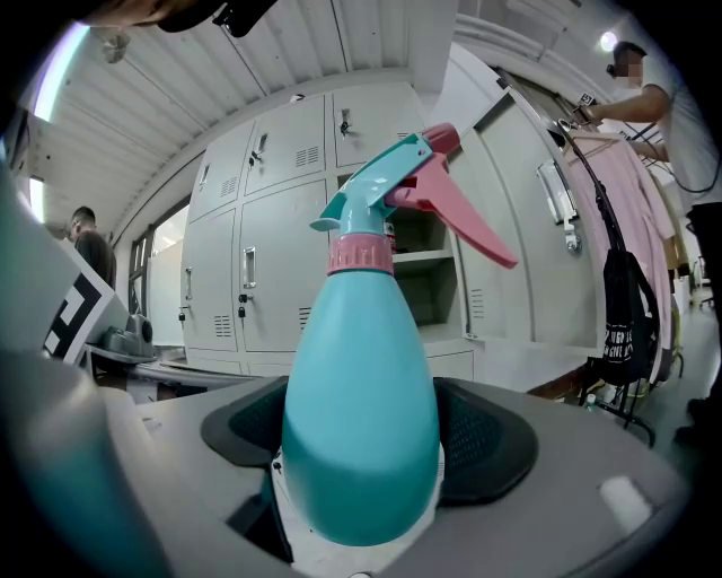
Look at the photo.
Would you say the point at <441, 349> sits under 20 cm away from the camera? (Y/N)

N

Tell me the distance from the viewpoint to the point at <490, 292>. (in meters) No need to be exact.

About 0.27 m from the camera.

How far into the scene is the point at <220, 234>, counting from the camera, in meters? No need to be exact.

Roughly 0.42 m.

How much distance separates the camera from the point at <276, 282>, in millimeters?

The point at <276, 282> sits about 380 mm away.

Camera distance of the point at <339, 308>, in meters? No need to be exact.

Roughly 0.07 m from the viewpoint.

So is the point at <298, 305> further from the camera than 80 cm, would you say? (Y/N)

N

